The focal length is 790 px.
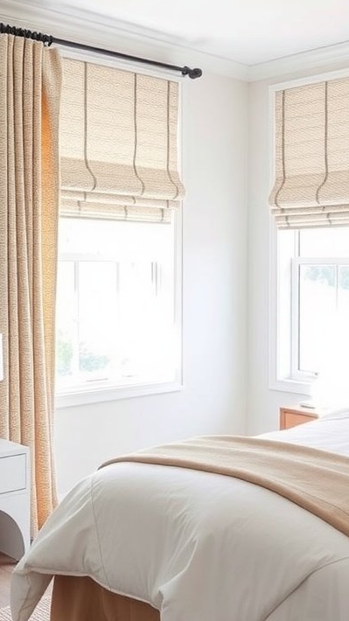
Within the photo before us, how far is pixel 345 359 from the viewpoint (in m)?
4.80

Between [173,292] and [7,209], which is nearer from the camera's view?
[7,209]

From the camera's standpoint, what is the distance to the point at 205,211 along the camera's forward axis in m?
4.98

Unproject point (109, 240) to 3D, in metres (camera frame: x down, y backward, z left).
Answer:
(-0.40, -4.57, 0.37)

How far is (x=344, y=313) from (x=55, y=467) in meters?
1.95

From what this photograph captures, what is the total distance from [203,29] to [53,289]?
1.66m

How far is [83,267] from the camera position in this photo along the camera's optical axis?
448cm

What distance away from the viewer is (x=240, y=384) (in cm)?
527

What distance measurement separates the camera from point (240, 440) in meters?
2.98

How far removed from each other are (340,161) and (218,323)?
4.17ft

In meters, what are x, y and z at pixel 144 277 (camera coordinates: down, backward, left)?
(-0.20, -4.78, 0.18)

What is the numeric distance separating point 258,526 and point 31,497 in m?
1.92

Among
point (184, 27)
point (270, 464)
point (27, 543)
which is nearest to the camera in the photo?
point (270, 464)

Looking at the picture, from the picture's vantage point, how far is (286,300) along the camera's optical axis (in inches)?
201

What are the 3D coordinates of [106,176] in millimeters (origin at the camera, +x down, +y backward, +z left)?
(-737, -4372, 374)

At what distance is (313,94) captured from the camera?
480cm

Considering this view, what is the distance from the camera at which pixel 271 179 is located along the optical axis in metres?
5.08

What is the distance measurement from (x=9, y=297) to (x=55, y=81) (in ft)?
3.68

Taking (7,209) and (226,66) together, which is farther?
(226,66)

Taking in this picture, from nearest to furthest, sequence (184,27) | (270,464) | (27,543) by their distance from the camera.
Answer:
(270,464) < (27,543) < (184,27)

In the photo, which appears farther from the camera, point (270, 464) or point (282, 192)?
point (282, 192)

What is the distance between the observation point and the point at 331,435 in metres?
3.29

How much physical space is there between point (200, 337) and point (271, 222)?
873 mm
